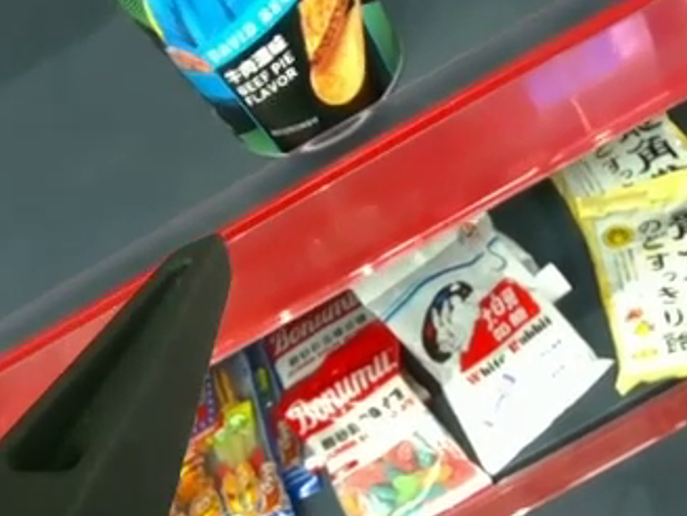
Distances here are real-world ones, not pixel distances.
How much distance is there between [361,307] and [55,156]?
1.322 feet

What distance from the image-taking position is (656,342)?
53.4 centimetres

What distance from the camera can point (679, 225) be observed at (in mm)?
572

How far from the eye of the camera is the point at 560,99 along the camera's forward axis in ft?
0.720

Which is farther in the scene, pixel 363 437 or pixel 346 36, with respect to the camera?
pixel 363 437

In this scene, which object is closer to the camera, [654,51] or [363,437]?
[654,51]

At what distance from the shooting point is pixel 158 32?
197 millimetres

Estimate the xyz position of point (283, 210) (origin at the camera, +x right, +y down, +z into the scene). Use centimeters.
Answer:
(-1.8, -1.5, 22.8)

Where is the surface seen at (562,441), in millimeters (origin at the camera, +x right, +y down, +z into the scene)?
(181, 152, 549)

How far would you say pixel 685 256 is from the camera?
1.823 ft

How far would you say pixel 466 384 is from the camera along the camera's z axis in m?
0.576

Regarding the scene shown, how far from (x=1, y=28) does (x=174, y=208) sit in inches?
7.69

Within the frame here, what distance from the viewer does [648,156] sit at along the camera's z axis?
2.030 feet

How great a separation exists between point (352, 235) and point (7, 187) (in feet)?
0.487

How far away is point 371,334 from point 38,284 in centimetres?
40.1

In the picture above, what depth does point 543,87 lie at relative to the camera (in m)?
0.218

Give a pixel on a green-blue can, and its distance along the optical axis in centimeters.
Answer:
(250, 9), 18.6 centimeters
